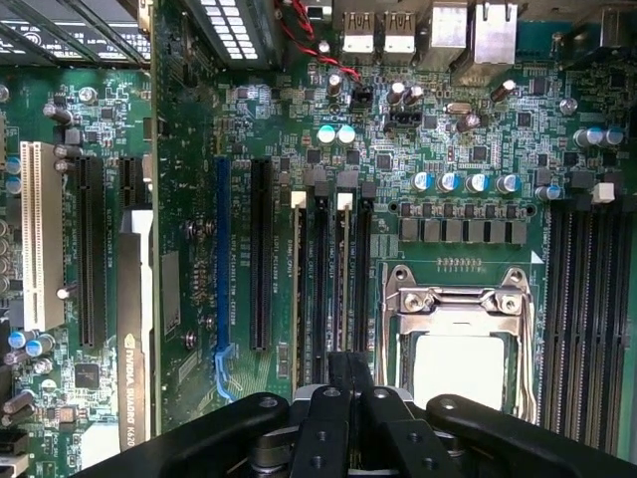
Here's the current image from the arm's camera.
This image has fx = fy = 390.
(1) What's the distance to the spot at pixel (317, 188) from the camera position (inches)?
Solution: 6.7 inches.
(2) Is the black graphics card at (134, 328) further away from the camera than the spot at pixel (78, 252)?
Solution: No.
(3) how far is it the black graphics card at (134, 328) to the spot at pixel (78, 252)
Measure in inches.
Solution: 3.3 inches.
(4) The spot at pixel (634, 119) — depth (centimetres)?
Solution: 18.7 centimetres.
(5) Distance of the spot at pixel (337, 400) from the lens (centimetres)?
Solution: 10.5 centimetres.
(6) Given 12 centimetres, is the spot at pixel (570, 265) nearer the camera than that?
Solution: No.
